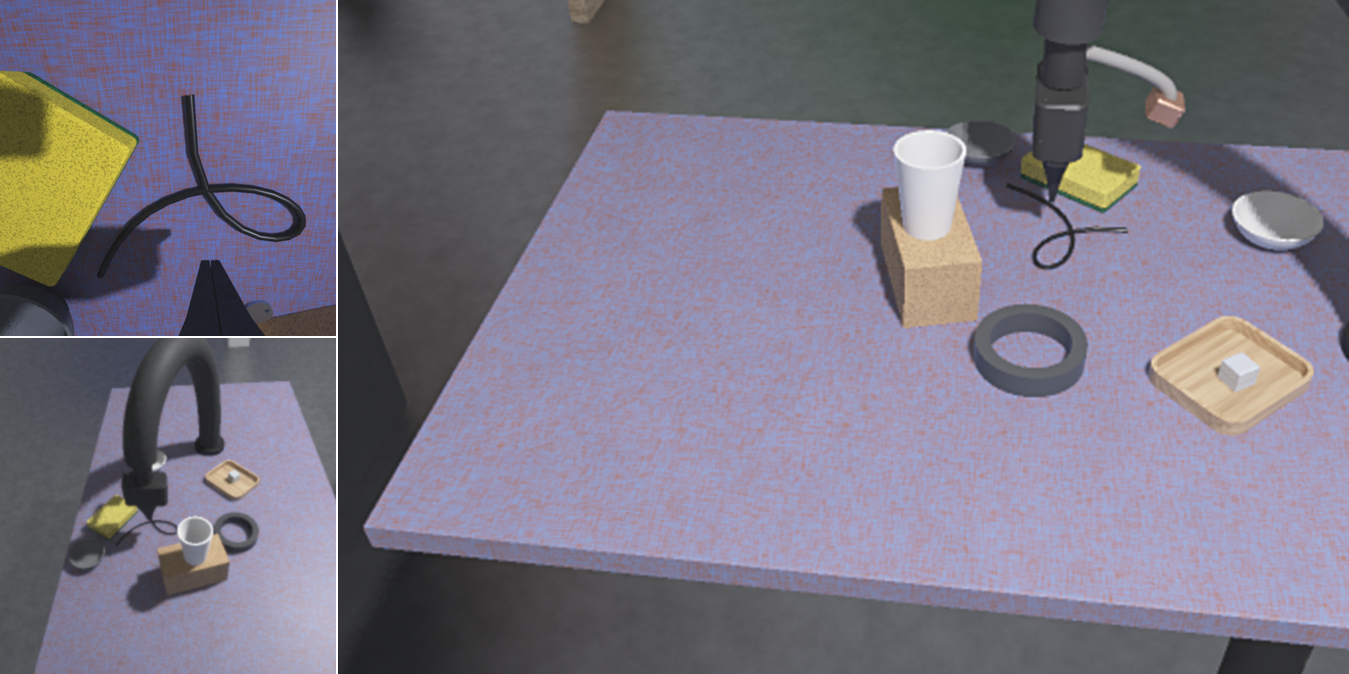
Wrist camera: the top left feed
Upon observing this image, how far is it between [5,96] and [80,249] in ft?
0.375

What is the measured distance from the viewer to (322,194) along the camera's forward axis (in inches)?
5.82

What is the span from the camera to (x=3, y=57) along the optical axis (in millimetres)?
139

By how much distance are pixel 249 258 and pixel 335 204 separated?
71 millimetres

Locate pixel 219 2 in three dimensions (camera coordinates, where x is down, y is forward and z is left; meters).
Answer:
(-0.084, 0.118, -0.026)

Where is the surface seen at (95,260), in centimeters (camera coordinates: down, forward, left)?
(7.1, 18.5, 5.5)

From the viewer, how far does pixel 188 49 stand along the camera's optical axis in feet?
0.416

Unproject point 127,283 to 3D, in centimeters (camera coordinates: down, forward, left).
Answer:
(9.2, 19.0, 3.1)

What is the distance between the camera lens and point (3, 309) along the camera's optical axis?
0.670 ft

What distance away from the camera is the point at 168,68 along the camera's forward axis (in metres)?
0.131

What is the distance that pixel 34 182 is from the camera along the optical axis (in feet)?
0.436

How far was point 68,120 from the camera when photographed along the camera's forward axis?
0.119 meters

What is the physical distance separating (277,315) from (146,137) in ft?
0.598

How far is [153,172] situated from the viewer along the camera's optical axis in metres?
0.154

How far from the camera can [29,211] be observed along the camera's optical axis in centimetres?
14.0

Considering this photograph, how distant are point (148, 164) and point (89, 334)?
17.2 centimetres

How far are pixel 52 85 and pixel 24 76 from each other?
0.046ft
